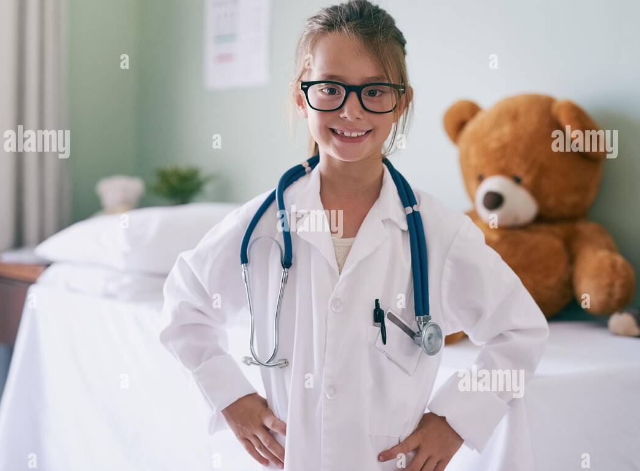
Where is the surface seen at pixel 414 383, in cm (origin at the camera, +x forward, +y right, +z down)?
(94, 12, 19)

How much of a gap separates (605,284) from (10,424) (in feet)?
5.03

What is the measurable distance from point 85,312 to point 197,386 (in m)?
0.90

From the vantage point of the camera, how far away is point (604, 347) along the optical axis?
1317 mm

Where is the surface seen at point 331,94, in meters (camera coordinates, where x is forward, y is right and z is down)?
(0.91, 0.01, -0.18)

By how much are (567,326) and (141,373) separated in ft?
3.04

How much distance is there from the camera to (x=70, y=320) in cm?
183

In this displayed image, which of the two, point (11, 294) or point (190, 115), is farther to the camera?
point (190, 115)

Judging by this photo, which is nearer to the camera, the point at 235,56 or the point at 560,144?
the point at 560,144

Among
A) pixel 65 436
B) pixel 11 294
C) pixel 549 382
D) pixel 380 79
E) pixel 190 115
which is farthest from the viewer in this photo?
pixel 190 115

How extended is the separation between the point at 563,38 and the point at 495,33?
0.17 metres

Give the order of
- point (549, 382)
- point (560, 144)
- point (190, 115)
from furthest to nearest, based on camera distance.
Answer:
1. point (190, 115)
2. point (560, 144)
3. point (549, 382)

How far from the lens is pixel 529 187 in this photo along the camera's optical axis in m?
1.56

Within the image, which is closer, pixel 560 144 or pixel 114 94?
pixel 560 144

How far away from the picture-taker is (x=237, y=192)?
7.98 ft

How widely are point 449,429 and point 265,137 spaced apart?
1.49m

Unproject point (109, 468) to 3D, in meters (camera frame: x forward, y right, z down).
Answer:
(1.68, -0.49, 0.54)

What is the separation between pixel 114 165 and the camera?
9.02 ft

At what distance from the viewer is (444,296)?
0.95 m

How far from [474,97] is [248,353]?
34.5 inches

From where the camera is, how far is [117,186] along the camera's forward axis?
96.9 inches

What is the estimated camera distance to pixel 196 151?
8.50 ft

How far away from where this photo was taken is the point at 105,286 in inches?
71.2
